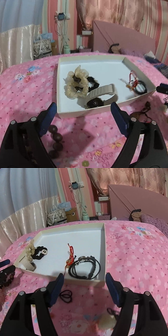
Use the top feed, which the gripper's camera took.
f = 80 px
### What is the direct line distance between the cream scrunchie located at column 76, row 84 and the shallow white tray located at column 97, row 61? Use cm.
18.7 cm

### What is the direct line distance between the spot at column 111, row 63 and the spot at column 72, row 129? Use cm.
32.3 cm

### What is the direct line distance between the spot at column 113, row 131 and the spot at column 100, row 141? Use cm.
3.5 cm

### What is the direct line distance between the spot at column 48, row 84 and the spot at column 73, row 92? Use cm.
9.3 cm

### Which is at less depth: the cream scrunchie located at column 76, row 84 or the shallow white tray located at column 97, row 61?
the cream scrunchie

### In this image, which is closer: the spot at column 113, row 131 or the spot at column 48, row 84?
the spot at column 113, row 131

